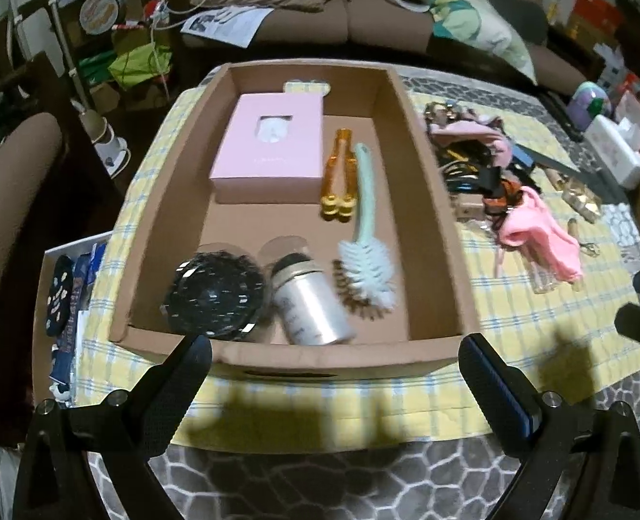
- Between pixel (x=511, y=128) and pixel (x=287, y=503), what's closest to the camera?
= pixel (x=287, y=503)
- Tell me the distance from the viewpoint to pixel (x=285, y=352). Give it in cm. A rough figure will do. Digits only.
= 16
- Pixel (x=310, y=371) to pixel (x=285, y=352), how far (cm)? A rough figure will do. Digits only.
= 2
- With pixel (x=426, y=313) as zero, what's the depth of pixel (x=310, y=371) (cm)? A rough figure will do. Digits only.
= -6
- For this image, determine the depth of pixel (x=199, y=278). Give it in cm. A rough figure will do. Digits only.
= 21
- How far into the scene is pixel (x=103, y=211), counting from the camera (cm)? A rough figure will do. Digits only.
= 79
